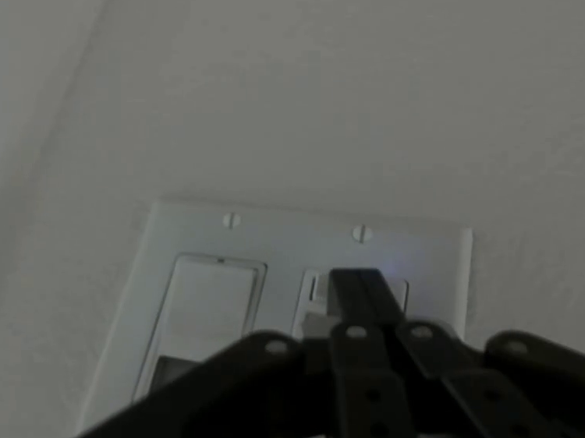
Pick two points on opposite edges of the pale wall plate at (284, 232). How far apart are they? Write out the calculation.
Physical span ≈ 12.2 cm
Edges: (115, 317), (465, 227)
Span in the image = sqrt((465 - 115)^2 + (317 - 227)^2) = 361 px
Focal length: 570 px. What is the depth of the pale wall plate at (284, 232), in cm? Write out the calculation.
Distance from the camera = focal length * physical span / span in the image = 570 * 12.2 / 361 = 19.3 cm
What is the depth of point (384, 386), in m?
0.10
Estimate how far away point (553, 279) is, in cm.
17.7
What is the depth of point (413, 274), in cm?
18.3
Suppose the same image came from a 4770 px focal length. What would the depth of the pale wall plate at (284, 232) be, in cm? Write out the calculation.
Distance from the camera = focal length * physical span / span in the image = 4770 * 12.2 / 361 = 161.2 cm
